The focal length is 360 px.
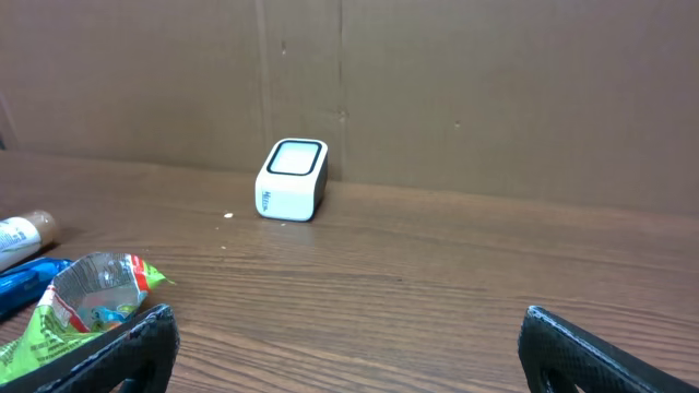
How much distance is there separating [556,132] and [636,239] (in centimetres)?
18.5

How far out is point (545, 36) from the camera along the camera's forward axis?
0.497 metres

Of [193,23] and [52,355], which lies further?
[193,23]

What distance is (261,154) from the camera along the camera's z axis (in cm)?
68.1

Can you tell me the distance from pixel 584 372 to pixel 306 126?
60.1 centimetres

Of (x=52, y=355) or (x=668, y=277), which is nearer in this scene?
(x=52, y=355)

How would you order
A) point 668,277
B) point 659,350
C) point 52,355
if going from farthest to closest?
point 668,277 → point 659,350 → point 52,355

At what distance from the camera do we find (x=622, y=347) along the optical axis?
1.039ft

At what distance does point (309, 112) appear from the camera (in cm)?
62.5

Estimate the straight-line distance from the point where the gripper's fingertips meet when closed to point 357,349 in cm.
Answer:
24.3

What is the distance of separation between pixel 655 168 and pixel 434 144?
331 millimetres

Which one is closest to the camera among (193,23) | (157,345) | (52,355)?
(157,345)

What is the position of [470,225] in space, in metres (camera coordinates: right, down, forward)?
(0.179, 0.044, 0.512)

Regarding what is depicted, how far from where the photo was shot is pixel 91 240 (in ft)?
1.552

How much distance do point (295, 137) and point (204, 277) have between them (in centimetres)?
32.5

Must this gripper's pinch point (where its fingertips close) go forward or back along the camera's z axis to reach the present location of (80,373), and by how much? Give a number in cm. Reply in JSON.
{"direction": "back", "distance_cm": 3.3}

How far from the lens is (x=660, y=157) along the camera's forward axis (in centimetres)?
52.4

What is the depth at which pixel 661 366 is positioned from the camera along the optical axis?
0.299 metres

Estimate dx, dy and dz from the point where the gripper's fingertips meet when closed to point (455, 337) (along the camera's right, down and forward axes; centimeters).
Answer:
(10.2, 9.7, 23.2)

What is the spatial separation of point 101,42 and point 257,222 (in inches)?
19.44

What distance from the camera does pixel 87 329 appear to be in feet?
0.985

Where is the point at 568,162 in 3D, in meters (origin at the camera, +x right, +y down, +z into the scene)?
(0.352, -0.052, 0.556)

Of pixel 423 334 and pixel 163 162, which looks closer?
pixel 423 334

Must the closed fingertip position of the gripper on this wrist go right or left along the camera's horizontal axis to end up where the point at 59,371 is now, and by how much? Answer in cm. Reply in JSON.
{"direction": "left", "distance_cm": 4.9}

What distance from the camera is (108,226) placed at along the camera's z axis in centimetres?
50.6

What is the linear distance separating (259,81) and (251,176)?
176 millimetres

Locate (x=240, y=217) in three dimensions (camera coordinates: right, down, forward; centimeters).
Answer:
(-15.9, 3.4, 53.4)
